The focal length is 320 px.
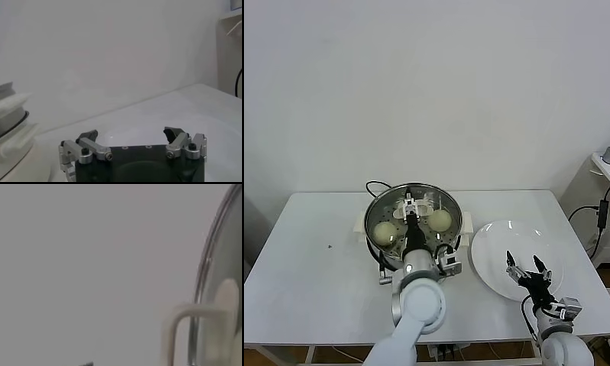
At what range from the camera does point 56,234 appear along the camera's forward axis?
46.2 cm

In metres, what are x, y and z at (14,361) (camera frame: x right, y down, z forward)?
(-0.172, 0.141, 0.504)

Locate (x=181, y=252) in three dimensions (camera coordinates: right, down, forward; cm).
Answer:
(9.3, -3.4, 48.8)

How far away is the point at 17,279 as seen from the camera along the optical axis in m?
0.471

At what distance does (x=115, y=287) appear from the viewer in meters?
0.490

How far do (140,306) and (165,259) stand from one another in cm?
8.5

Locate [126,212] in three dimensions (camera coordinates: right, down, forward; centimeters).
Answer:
(0.9, -9.1, 47.1)

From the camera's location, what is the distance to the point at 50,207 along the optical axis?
1.489ft

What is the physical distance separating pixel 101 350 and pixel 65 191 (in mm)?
250

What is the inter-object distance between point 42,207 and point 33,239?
1.82 inches

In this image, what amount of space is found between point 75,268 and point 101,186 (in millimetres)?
124

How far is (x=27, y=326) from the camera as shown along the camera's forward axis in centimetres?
48.9

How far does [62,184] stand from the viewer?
45.0 cm

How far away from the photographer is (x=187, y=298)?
502 mm

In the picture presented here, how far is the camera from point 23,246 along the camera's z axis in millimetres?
461

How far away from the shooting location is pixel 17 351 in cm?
50.0

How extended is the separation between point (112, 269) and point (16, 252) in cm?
14.2

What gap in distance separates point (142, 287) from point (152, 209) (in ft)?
0.387
